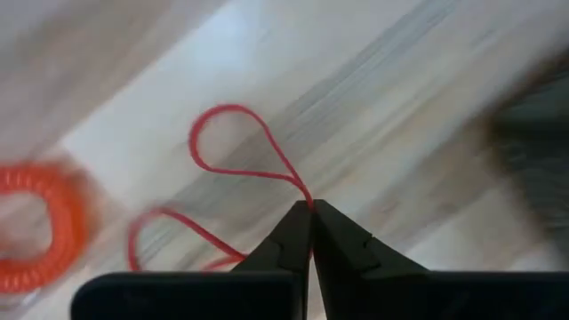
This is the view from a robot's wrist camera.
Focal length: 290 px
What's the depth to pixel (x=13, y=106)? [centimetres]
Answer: 10.3 centimetres
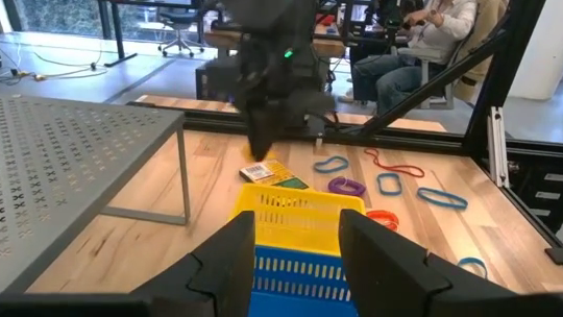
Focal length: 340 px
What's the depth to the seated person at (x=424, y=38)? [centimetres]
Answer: 198.8 centimetres
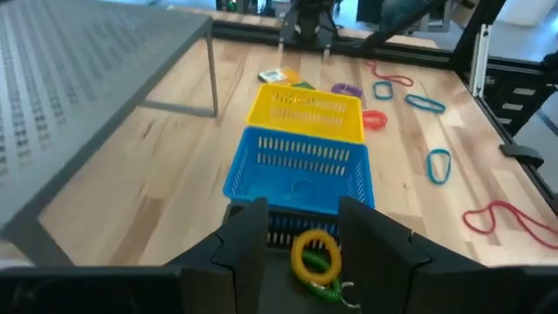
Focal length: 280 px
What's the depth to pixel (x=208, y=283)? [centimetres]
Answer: 4.2 centimetres
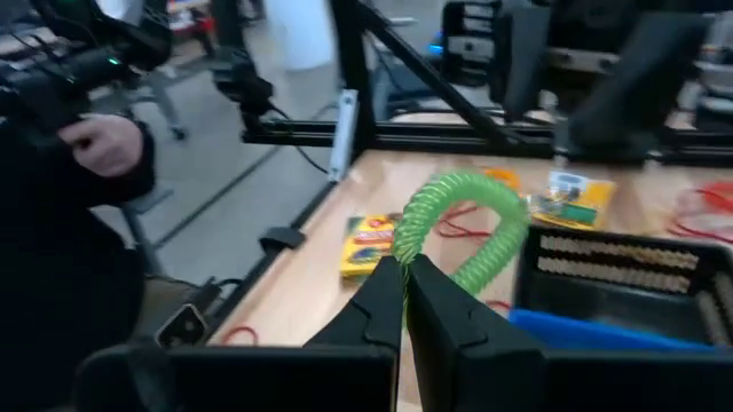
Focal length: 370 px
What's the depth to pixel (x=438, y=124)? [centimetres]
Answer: 65.0 centimetres
